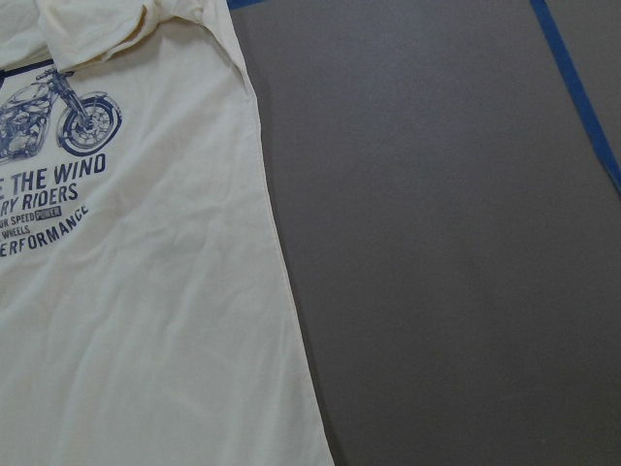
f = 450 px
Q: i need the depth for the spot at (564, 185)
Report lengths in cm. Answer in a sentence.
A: I'd estimate 27.4cm.
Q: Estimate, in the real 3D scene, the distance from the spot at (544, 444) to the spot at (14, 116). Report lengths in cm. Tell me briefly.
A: Straight line: 42.3cm.
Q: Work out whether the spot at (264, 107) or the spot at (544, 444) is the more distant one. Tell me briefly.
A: The spot at (264, 107), by depth.
